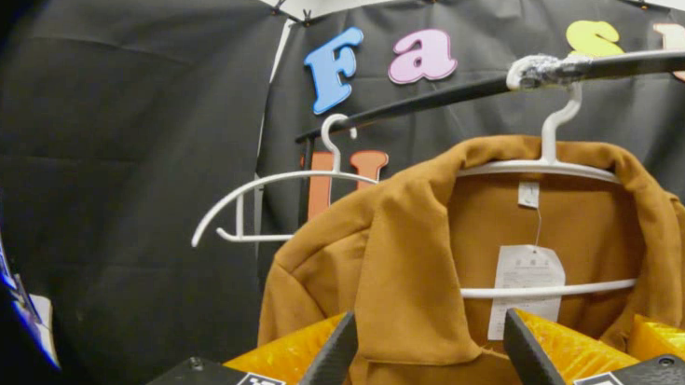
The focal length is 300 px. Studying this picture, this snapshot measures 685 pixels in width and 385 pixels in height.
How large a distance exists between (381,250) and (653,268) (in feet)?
0.584

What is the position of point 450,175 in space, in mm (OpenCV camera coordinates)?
(62, -11, 162)

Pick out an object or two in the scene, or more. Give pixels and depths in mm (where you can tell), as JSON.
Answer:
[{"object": "white hanger", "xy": [548, 166]}, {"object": "brown jacket", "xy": [436, 329], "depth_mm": 154}, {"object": "black rail", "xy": [678, 63]}]

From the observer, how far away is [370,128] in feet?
2.893

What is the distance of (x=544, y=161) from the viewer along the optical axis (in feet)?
0.500

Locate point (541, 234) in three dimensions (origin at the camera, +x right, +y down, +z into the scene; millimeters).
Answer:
(127, 33, 160)

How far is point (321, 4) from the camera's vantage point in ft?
5.444

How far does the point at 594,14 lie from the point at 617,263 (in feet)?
3.116

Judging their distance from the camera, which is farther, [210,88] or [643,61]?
[210,88]

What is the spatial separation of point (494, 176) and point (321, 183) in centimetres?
79.7

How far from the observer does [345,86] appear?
3.062 feet

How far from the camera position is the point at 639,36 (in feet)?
1.390

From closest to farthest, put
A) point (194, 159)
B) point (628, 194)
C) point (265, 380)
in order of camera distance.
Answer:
point (265, 380) → point (628, 194) → point (194, 159)

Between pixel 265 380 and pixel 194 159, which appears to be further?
pixel 194 159

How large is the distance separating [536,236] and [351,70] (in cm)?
91.9

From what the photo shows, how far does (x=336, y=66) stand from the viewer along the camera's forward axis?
96.7 cm

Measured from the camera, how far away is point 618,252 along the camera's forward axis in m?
0.135

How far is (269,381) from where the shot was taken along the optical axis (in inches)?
3.13
